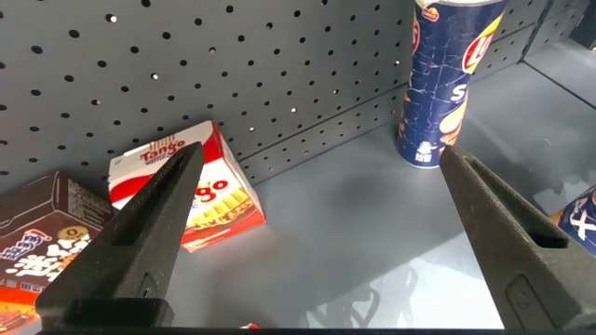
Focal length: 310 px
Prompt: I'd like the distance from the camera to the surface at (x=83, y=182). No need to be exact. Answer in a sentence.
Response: Along the camera's viewing axis, the surface at (x=83, y=182) is 0.29 metres out.

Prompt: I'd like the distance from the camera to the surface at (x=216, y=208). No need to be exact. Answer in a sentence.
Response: Along the camera's viewing axis, the surface at (x=216, y=208) is 0.30 metres out.

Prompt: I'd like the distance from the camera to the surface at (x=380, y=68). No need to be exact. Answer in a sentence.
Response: Along the camera's viewing axis, the surface at (x=380, y=68) is 0.31 metres out.

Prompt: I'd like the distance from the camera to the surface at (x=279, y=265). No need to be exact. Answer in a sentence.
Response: Along the camera's viewing axis, the surface at (x=279, y=265) is 0.32 metres out.

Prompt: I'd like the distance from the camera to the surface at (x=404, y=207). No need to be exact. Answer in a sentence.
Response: Along the camera's viewing axis, the surface at (x=404, y=207) is 0.33 metres out.

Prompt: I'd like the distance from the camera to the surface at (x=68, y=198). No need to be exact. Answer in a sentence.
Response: Along the camera's viewing axis, the surface at (x=68, y=198) is 0.26 metres out.

